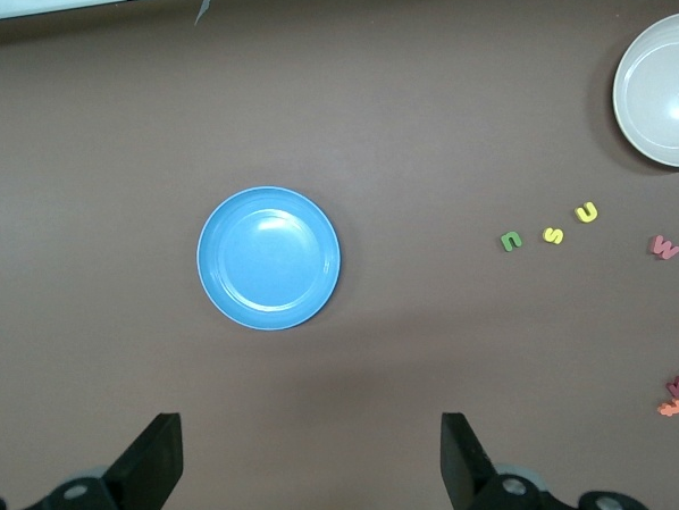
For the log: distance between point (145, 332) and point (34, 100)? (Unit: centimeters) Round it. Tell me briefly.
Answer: Approximately 37cm.
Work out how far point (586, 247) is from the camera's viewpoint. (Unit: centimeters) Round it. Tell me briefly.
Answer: The depth is 61cm.
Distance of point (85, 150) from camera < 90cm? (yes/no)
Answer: Yes.
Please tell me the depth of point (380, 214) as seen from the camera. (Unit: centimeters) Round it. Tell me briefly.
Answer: Somewhere near 62cm.
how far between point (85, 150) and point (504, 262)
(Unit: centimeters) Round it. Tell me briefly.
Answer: They're about 62cm apart.
